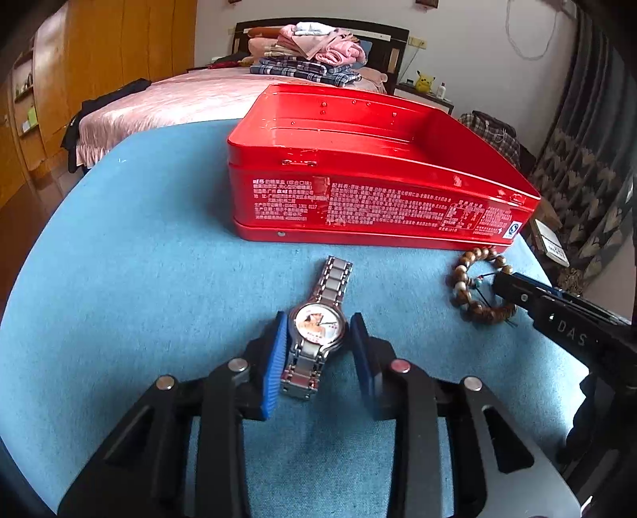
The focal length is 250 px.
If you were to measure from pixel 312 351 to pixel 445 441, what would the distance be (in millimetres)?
86

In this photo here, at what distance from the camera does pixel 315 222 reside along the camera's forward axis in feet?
0.49

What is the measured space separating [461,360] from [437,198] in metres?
0.10

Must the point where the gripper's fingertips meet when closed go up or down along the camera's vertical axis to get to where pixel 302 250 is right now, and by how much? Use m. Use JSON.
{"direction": "up", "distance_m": 0.042}

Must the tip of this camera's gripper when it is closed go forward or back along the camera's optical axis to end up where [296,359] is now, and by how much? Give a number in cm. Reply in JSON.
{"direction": "back", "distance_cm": 2.8}

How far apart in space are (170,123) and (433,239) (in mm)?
666

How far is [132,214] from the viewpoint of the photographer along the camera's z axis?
162 millimetres

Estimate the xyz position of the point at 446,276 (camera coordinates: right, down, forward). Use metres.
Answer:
(0.090, 0.011, 0.158)

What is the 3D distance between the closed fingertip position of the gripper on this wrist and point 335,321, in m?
0.02

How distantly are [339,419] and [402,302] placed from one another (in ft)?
0.25

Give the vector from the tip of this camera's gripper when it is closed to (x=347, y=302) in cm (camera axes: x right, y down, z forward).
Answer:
(1.6, -1.2, 0.6)

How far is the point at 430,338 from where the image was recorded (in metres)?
0.13

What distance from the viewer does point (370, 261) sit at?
0.520 ft

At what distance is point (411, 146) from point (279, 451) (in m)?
0.38

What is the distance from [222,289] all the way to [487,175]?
0.27 metres

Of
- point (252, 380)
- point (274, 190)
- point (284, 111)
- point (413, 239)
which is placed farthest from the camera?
point (284, 111)

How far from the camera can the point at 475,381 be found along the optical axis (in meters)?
0.06

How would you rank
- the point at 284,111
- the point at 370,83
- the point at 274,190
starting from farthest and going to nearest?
1. the point at 370,83
2. the point at 284,111
3. the point at 274,190

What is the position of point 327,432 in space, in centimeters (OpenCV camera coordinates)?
(0.3, 7.6, 9.0)

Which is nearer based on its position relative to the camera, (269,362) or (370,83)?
(269,362)

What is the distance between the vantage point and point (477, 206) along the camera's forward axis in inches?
5.58

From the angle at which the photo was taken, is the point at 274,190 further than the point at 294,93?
No

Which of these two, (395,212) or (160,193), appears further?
(160,193)

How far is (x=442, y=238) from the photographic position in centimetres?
16.3

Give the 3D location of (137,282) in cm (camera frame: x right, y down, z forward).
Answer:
(-11.6, 1.3, 12.4)

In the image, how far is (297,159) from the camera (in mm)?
115

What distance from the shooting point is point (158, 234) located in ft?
0.50
